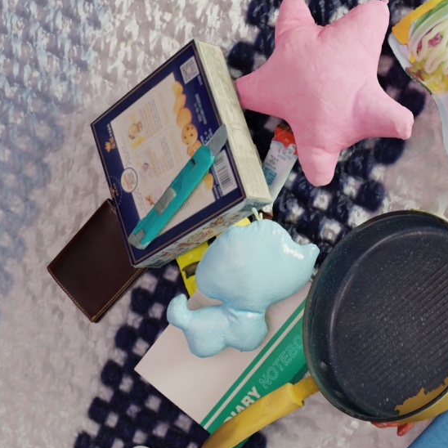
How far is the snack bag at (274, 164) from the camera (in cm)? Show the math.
Endpoints: (289, 126), (256, 216)
True size: about 10.1 cm
Size in the image = sqrt((289 - 256)^2 + (216 - 126)^2) = 96 px
Focal length: about 750 px
Depth = focal length * true size / size in the image = 750 * 10.1 / 96 = 78.9 cm
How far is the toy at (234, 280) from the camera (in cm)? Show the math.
Endpoints: (284, 229), (190, 351)
True size: about 15.6 cm
Size in the image = sqrt((284 - 190)^2 + (351 - 229)^2) = 154 px
Depth = focal length * true size / size in the image = 750 * 15.6 / 154 = 76.0 cm
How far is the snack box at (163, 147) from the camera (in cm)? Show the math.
Endpoints: (149, 74), (205, 241)
True size: about 18.8 cm
Size in the image = sqrt((205 - 149)^2 + (241 - 74)^2) = 176 px
Depth = focal length * true size / size in the image = 750 * 18.8 / 176 = 80.1 cm
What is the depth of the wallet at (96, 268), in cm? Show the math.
Endpoints: (114, 207), (51, 276)
True size: about 11.2 cm
Size in the image = sqrt((114 - 51)^2 + (276 - 207)^2) = 93 px
Depth = focal length * true size / size in the image = 750 * 11.2 / 93 = 90.3 cm
